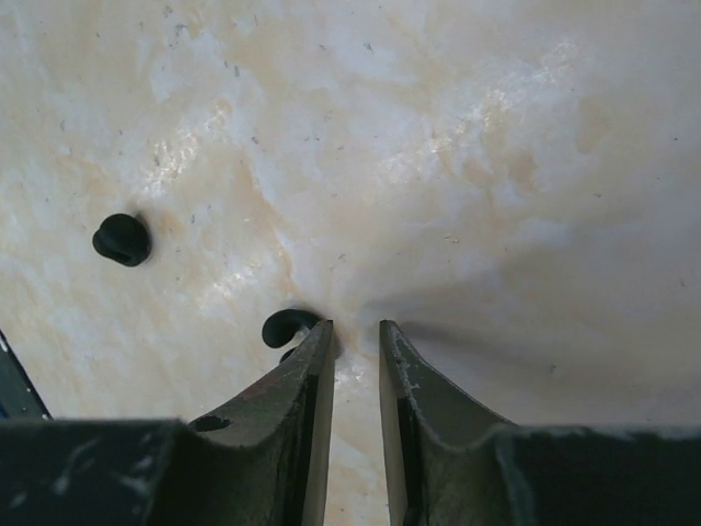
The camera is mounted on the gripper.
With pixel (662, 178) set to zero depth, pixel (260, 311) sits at 81 mm.
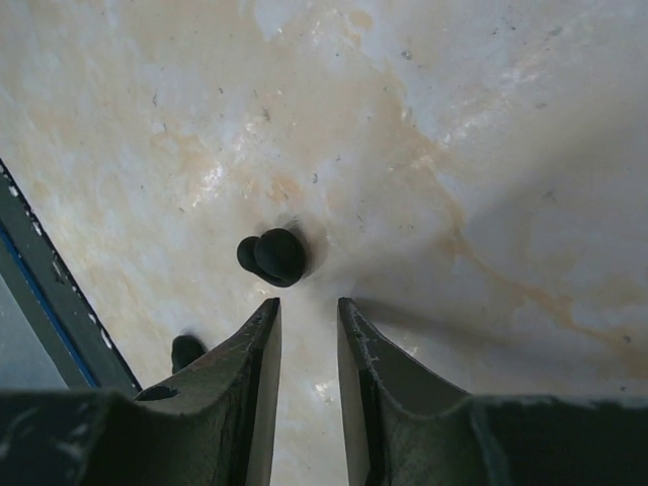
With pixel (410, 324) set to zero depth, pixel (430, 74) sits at -30 mm.
